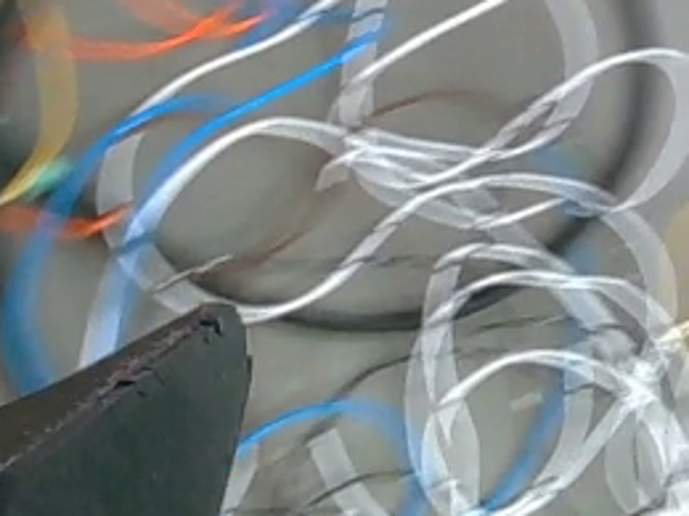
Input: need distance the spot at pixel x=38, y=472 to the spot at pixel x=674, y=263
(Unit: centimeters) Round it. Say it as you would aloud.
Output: Thirty-five centimetres.
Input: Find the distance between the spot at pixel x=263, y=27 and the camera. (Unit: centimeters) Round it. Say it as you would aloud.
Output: Thirty-four centimetres.
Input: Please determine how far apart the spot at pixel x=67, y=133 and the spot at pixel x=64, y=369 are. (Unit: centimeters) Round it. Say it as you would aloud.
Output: Seven centimetres.
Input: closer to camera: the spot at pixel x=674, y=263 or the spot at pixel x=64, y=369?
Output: The spot at pixel x=64, y=369.
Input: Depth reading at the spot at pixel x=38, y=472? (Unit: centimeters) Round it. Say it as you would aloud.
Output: Ten centimetres.
